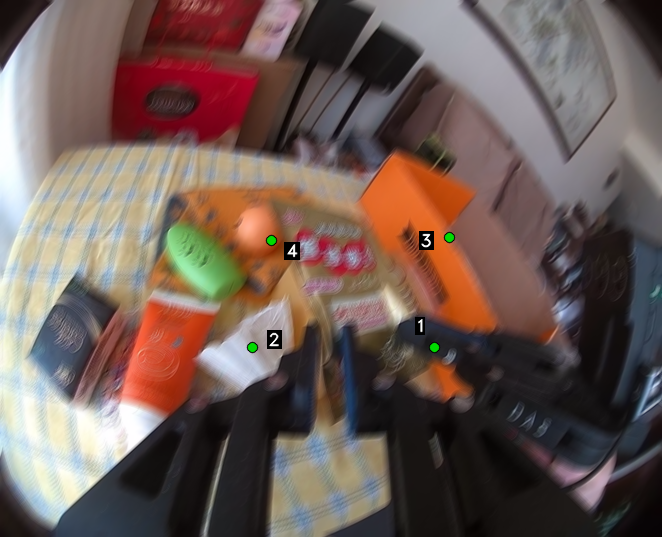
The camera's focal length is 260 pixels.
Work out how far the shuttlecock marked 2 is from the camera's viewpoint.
4.8 inches.
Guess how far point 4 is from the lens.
7.5 inches.
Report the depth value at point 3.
8.7 inches.
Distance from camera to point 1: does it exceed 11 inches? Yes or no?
No.
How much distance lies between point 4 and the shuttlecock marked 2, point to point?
3.6 inches.
